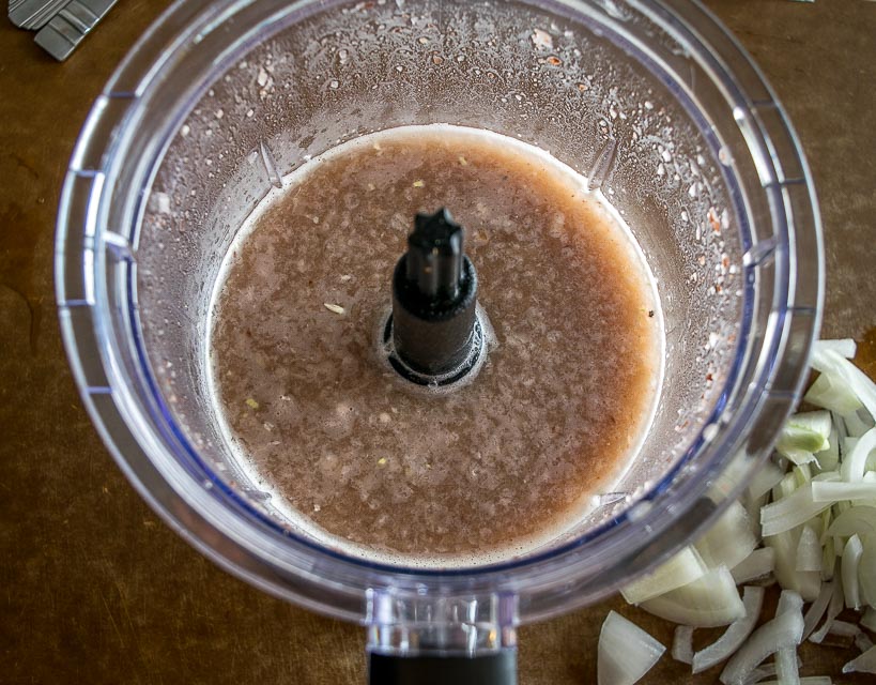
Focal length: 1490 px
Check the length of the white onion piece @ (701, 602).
Somewhere around 3.4cm.
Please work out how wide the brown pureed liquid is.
Maybe 14.5cm.
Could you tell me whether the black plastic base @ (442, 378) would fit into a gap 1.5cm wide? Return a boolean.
false
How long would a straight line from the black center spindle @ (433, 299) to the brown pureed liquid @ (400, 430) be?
Straight line: 6.2cm.
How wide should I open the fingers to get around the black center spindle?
The black center spindle: about 2.5cm.
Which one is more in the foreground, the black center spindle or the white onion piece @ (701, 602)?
Should be the black center spindle.
